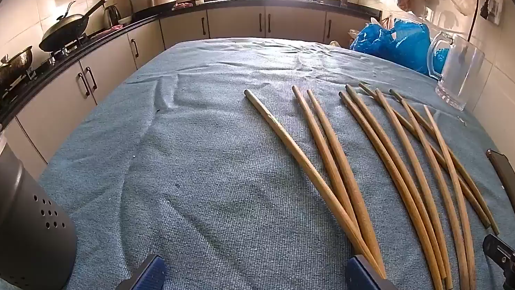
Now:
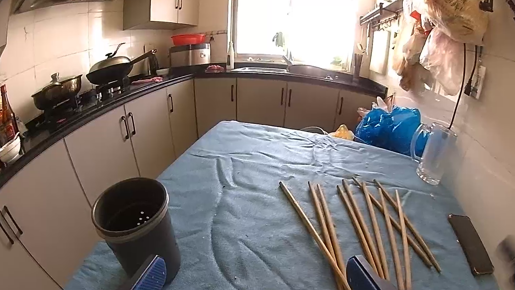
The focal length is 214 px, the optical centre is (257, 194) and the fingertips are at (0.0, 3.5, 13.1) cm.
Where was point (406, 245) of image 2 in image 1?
[460, 190]
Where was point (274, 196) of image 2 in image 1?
[234, 112]
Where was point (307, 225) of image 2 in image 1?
[294, 153]
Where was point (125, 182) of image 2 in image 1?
out of view
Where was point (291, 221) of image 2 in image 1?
[265, 148]
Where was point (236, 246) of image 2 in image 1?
[154, 209]
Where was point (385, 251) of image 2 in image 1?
[434, 197]
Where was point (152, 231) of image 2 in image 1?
out of view
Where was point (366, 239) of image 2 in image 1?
[402, 177]
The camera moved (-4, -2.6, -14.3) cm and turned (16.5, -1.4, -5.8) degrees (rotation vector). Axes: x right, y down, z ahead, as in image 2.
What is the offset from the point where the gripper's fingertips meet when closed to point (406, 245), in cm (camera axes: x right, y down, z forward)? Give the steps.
Match in image 1: (460, 190)
Lens distortion: too large to triangulate
Depth by eye ≈ 26.3 cm
Right of the camera ≈ 23.0 cm
Down from the camera ≈ 7.9 cm
Offset = (right, down, depth) - fingertips = (23.0, 7.9, 26.3) - (0.0, 3.5, 13.1) = (23.0, 4.4, 13.2) cm
Is that point where the fingertips would close? no
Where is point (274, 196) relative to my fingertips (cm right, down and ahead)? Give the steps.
Match in image 1: (234, 112)
Lens distortion: small
With the camera's turn undone = (234, 112) rotated by (-16.5, 1.4, 5.8) degrees = (245, 176)
Parallax in x = 245 - 274 = -29 px
Pixels from centre = 245 - 257 = -12 px
Depth = (focal length * move right - pixels from centre * move ahead) / parallax = (214 * (-4) - (-12) * (-14.3)) / (-29) = (-856 - 171.6) / (-29) = -1027.6 / (-29) = 35.4 cm
Right of the camera = (x - centre x) * depth / focal length = (274 - 257) * 35.4 / 214 = 2.8 cm
Down from the camera = (y - centre y) * depth / focal length = (196 - 194) * 35.4 / 214 = 0.3 cm
Offset = (right, down, depth) - fingertips = (2.8, 0.3, 35.4) - (0.0, 3.5, 13.1) = (2.8, -3.2, 22.3) cm
Is that point where the fingertips would close? no
